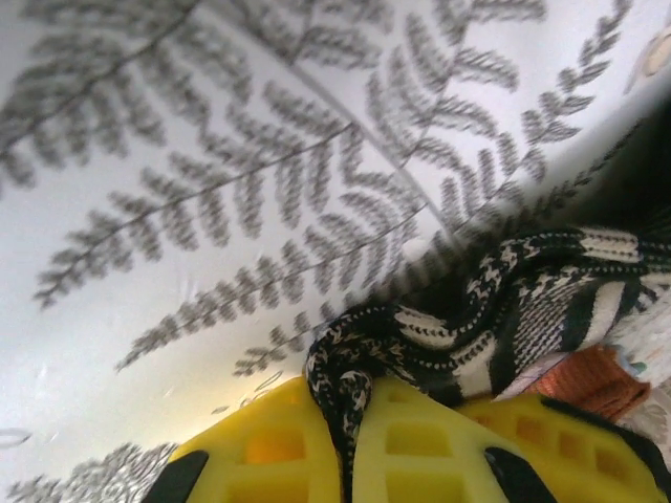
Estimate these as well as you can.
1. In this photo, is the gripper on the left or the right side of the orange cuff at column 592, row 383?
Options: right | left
left
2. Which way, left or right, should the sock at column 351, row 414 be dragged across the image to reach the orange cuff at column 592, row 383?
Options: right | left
right
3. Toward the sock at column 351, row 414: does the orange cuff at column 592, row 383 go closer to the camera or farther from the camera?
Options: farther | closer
closer
